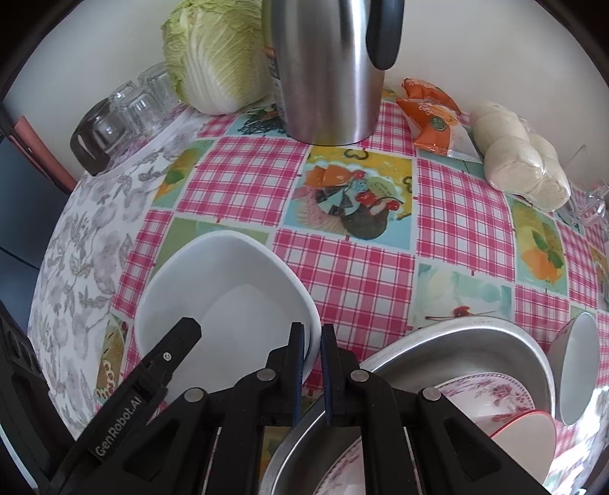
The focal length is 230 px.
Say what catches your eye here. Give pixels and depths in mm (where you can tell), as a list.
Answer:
- steel thermos jug (327,69): 155 mm
- tray (143,146): 272 mm
- red-rimmed bowl (525,434)
- metal basin (457,343): 110 mm
- small white bowl (579,366)
- napa cabbage (213,57)

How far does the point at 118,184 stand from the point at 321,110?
1.054 feet

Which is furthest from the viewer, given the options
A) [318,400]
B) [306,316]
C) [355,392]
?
[306,316]

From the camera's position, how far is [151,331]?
127 mm

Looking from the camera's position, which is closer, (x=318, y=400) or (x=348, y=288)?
(x=318, y=400)

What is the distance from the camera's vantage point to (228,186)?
0.228 metres

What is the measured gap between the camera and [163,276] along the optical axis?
5.20 inches

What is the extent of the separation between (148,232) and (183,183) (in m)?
0.072

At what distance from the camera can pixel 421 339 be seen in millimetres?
108

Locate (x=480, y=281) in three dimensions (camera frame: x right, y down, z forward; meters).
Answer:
(0.161, 0.013, 0.176)

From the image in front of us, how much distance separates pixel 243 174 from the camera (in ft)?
0.756

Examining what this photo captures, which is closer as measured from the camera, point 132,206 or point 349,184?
point 349,184

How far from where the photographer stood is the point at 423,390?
0.217 feet

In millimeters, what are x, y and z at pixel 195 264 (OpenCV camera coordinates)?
(-77, -3, 146)

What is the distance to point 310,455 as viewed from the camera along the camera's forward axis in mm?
93

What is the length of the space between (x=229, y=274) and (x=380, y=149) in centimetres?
21.1

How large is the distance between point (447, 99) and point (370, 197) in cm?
22.0

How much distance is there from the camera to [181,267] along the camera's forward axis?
140 millimetres
